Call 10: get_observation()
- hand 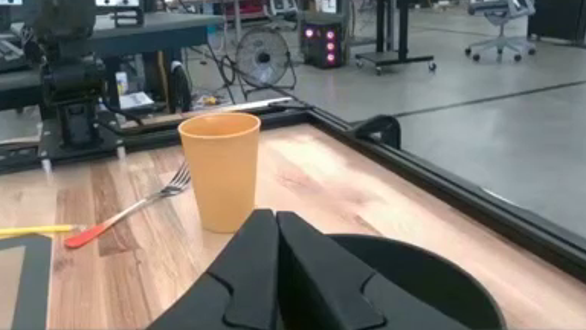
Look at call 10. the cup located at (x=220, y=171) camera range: 471 millimetres
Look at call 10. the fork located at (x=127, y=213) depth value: 544 millimetres
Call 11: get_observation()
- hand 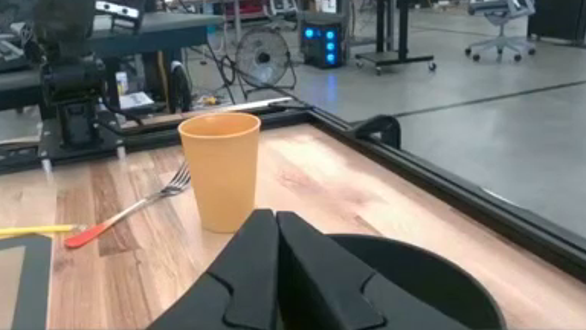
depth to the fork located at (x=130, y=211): 549 millimetres
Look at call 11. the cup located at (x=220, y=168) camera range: 470 millimetres
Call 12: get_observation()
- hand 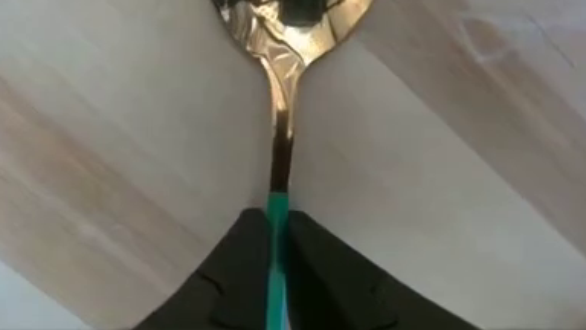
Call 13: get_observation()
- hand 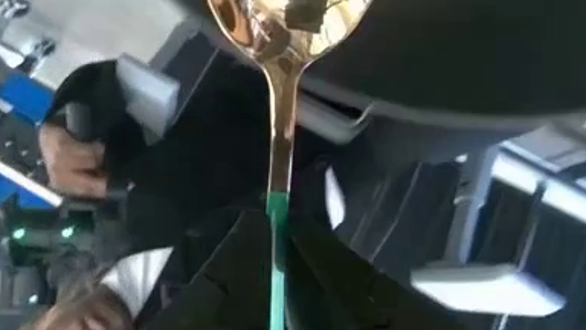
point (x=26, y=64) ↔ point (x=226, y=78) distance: 2758 millimetres
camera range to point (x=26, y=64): 2966 millimetres
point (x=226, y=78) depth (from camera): 786 millimetres
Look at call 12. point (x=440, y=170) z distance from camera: 107 millimetres
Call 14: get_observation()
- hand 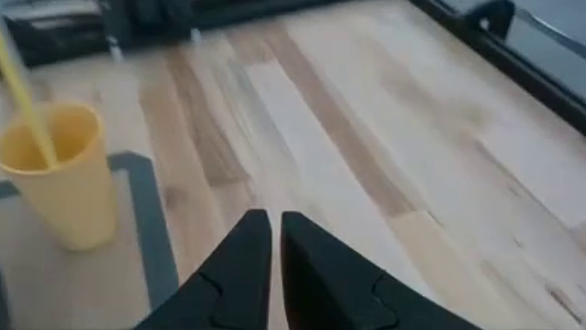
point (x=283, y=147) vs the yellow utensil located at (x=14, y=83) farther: point (x=283, y=147)
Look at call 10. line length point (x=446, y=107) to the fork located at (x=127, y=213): 4000 millimetres
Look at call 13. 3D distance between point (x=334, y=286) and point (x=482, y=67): 77 millimetres
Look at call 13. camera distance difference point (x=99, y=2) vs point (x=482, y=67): 1980 millimetres
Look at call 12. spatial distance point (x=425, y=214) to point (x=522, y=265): 25 millimetres
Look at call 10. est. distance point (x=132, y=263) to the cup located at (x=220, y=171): 119 millimetres
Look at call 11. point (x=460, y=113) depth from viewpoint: 4104 millimetres
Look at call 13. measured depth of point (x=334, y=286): 72 millimetres
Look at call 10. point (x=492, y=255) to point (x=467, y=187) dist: 119 millimetres
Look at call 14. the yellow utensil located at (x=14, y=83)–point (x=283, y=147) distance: 300 millimetres
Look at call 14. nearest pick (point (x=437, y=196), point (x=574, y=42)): point (x=437, y=196)
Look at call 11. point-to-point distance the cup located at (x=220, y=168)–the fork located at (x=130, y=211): 149 millimetres
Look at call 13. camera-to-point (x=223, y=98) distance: 783 millimetres
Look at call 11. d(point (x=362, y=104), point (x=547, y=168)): 1698 millimetres
